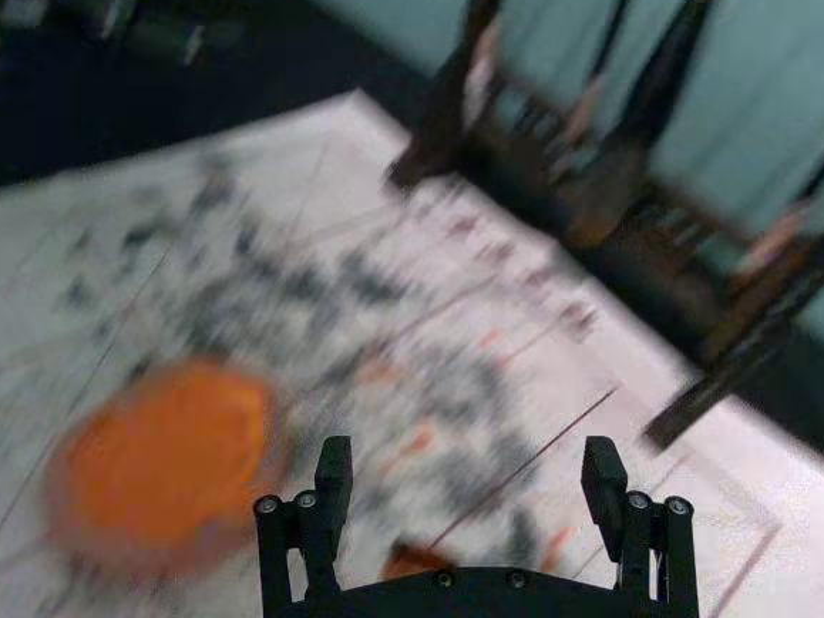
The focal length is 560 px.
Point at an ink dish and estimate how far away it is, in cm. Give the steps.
Position in the image: (168, 470)
Edges: (112, 397), (230, 554)
Size in the image = sqrt((230 - 112)**2 + (554 - 397)**2) = 196 px
Real size ~ 9.1 cm
Depth = focal length * real size / size in the image = 560 * 9.1 / 196 = 26.0 cm
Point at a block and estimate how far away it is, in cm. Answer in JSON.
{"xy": [413, 558], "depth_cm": 20.6}
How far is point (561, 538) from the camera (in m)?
0.261
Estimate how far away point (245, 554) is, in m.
0.236
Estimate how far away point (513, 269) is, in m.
0.377
